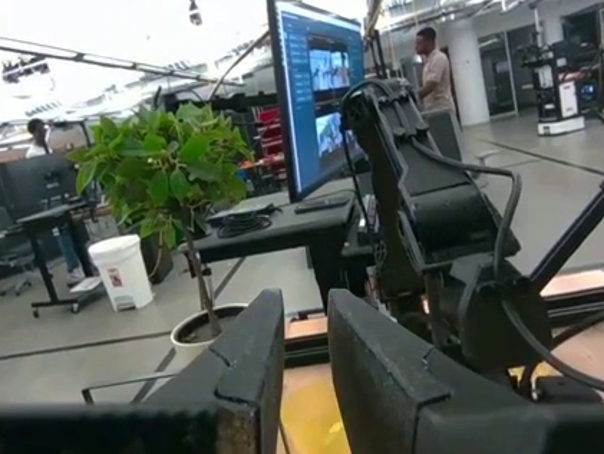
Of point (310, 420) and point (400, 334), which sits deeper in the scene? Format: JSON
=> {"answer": "point (310, 420)"}
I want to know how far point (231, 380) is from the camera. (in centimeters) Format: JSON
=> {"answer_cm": 6.4}
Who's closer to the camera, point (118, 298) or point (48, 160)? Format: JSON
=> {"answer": "point (118, 298)"}
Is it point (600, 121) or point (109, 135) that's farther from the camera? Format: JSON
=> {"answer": "point (600, 121)"}
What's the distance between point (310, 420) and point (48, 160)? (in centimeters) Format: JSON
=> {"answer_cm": 535.4}
